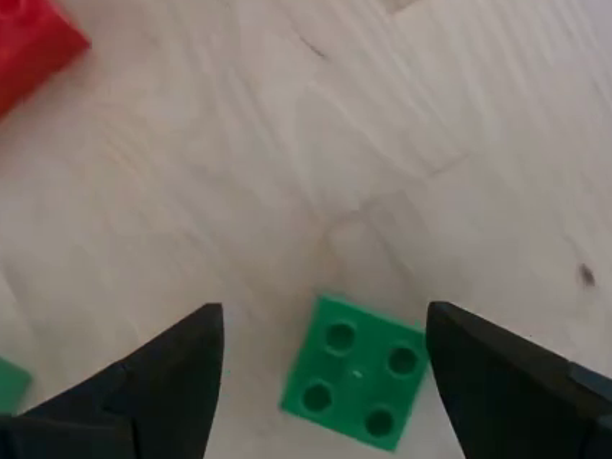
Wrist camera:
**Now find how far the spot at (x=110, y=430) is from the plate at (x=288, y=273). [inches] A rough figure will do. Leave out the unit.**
can't see any plate

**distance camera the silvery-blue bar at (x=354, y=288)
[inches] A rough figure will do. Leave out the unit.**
can't see any silvery-blue bar

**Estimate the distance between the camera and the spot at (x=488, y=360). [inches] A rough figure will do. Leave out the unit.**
3

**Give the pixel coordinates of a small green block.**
(x=359, y=371)

